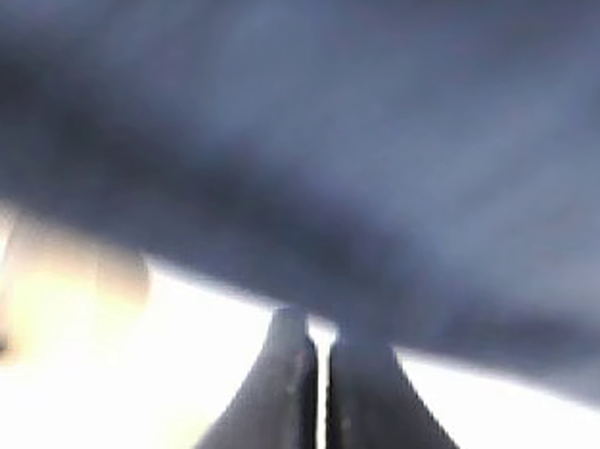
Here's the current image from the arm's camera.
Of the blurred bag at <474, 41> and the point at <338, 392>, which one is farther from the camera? The blurred bag at <474, 41>
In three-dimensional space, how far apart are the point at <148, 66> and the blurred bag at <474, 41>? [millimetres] About 59 millimetres
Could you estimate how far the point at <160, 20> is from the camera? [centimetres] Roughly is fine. About 17 centimetres
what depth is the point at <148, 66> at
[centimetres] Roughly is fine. About 17 centimetres
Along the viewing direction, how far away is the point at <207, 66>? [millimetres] About 165 millimetres
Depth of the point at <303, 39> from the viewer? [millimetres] About 157 millimetres
